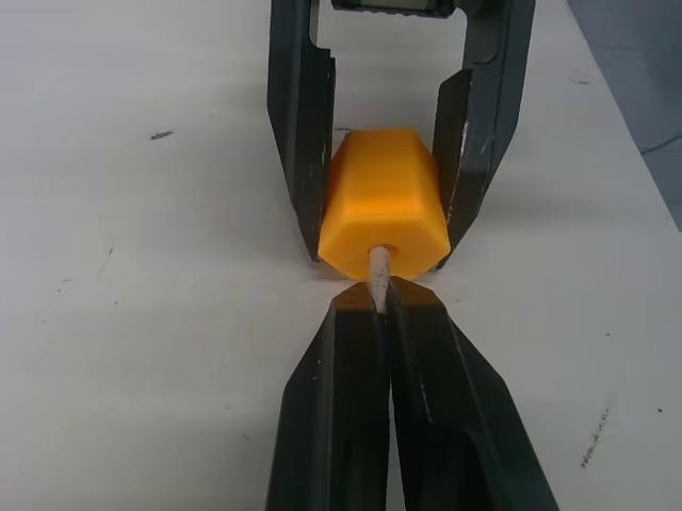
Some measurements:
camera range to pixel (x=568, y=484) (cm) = 9.0
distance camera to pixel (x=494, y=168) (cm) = 10.0
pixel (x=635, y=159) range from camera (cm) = 14.3
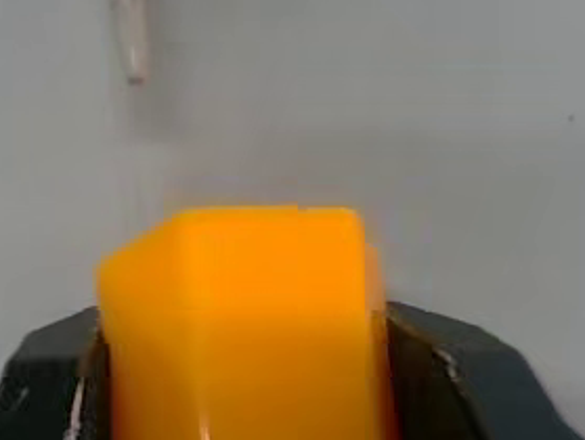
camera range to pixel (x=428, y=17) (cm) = 12.7
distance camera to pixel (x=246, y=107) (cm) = 11.5
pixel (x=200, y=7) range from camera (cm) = 12.0
